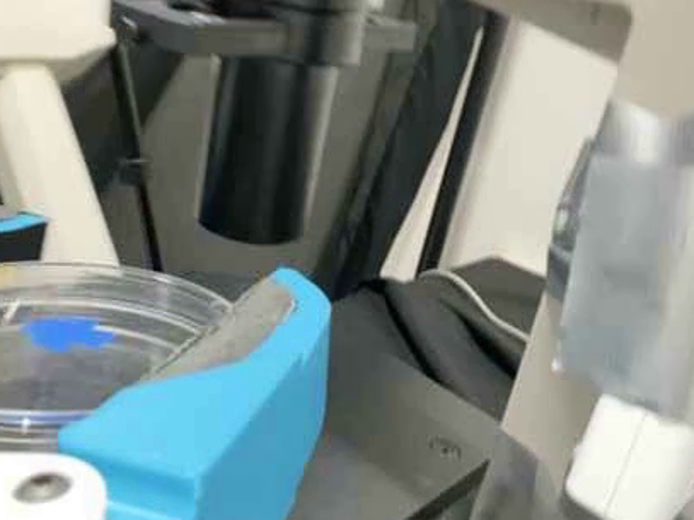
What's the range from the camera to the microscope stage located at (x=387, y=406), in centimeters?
Its depth is about 33.6 cm.
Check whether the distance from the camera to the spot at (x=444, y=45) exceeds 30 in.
yes
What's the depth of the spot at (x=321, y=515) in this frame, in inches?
About 10.7 in.
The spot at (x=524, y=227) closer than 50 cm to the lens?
no
